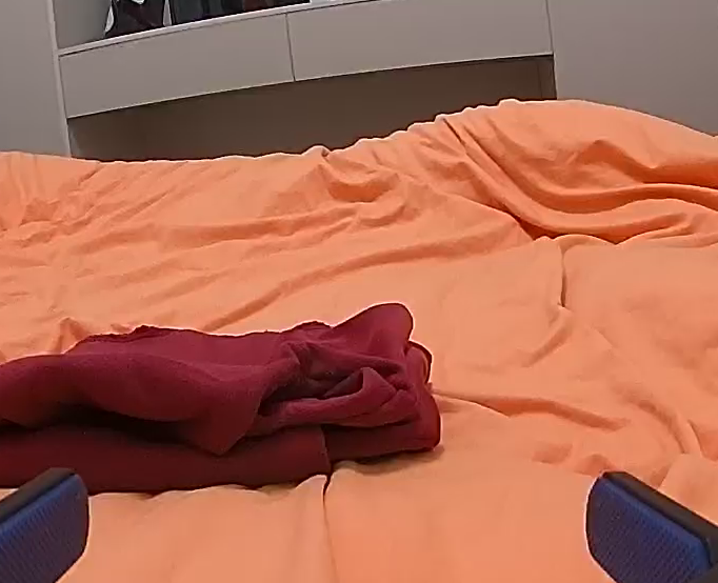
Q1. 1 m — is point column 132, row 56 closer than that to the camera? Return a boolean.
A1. false

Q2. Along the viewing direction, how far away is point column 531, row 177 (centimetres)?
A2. 100.3 cm

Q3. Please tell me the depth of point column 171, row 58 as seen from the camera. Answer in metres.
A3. 2.028 m

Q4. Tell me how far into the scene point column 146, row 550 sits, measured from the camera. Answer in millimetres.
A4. 279 mm

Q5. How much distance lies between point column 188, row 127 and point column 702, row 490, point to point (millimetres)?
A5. 2115 mm

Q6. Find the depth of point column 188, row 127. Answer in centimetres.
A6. 220.8 cm

